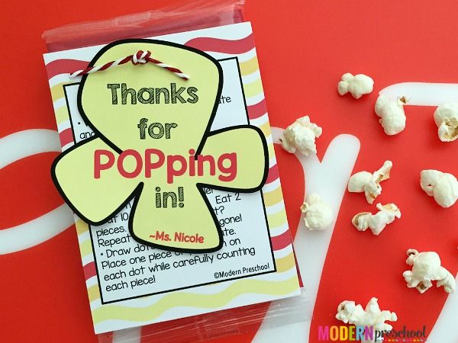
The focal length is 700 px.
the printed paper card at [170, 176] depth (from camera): 0.347 meters
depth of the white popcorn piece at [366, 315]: 0.354 meters
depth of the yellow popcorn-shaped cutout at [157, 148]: 0.347 meters
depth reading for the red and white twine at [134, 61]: 0.345 meters
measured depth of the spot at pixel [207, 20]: 0.359 meters
